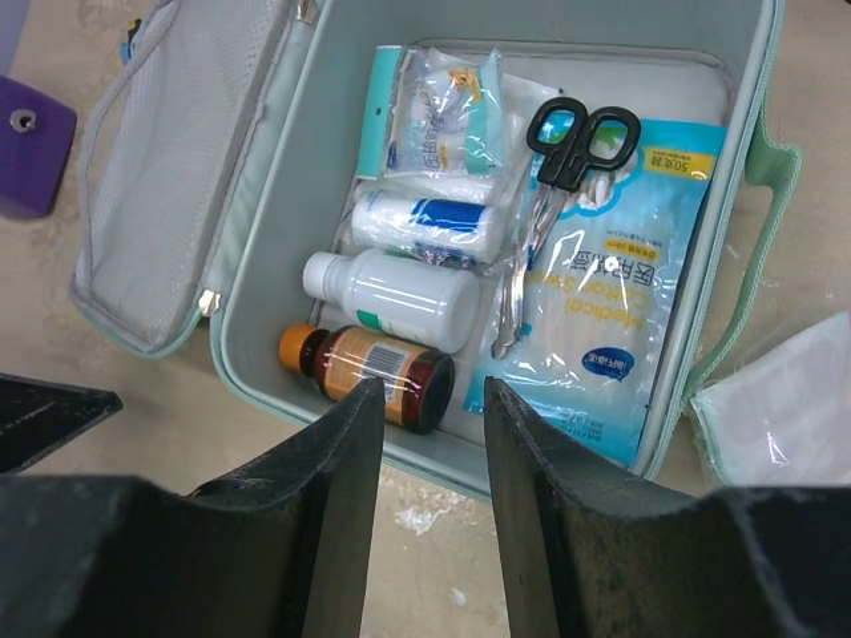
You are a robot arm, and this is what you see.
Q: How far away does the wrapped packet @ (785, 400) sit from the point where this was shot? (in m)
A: 0.208
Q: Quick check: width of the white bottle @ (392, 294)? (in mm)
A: 39
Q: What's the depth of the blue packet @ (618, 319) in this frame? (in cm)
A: 25.7
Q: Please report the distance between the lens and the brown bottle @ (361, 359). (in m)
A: 0.276
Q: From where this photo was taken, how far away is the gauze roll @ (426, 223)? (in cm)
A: 27.9
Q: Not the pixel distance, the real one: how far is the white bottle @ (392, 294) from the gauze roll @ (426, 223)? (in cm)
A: 4.2
